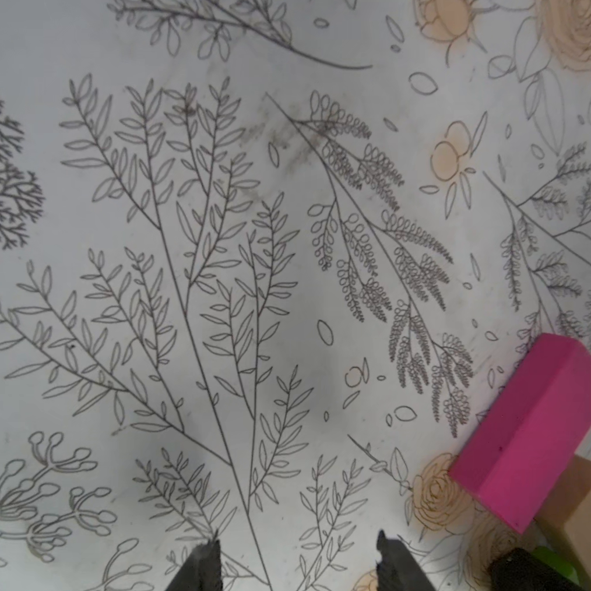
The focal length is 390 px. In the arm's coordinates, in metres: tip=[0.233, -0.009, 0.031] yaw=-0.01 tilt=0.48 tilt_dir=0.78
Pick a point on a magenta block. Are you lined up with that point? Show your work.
Magenta block: at (526, 431)
Where the gripper would land: (263, 504)
Gap right in the image ~ 0.086 m
Gap up in the image ~ 0.015 m
Image right, in the arm's axes = (cos(yaw), sin(yaw)) = (cos(-0.01), sin(-0.01)) = (1.000, -0.010)
Image up, in the arm's axes = (-sin(yaw), cos(yaw)) = (0.010, 1.000)
Move = gap right * image right + gap up * image up = 0.086 * (1.000, -0.010) + 0.015 * (0.010, 1.000) = (0.086, 0.014) m
Target = tip + move = (0.233, -0.009) + (0.086, 0.014) = (0.319, 0.005) m
Length of the move = sqrt(0.086**2 + 0.014**2) = 0.087 m
Lined up (within 0.02 m)? 0.087 >= 0.02, so no
